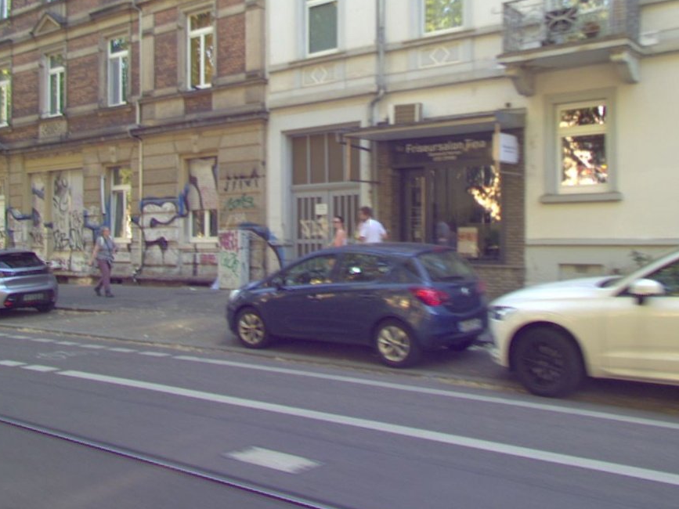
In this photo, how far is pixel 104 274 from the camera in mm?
18834

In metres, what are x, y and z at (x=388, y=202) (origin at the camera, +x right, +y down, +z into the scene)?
(1.03, -1.11, 17.19)

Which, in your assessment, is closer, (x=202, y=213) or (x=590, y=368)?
(x=590, y=368)

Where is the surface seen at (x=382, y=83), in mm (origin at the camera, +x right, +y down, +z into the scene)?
(916, -3625, 17029)

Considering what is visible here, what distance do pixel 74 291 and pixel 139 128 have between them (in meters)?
4.99

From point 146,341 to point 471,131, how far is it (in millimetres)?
7765

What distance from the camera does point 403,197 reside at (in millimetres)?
17447

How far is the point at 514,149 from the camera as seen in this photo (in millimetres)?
15333

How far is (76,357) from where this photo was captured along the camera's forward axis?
10.6m

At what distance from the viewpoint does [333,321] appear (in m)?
10.2

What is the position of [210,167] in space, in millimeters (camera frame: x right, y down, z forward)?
(-3453, -2234, 20542)

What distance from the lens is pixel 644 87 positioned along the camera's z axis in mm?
14170

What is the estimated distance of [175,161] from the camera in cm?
2093

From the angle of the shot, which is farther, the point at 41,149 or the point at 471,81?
the point at 41,149

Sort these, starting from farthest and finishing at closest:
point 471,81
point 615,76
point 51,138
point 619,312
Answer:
point 51,138, point 471,81, point 615,76, point 619,312

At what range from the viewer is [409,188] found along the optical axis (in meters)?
17.6

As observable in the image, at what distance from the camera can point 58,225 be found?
24.9m

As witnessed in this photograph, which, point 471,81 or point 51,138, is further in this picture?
point 51,138

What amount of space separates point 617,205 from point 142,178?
1280cm

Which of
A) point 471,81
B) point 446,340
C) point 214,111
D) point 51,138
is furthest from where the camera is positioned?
point 51,138

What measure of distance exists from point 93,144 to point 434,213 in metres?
10.7

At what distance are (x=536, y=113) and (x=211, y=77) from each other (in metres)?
9.44

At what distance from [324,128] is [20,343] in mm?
8650
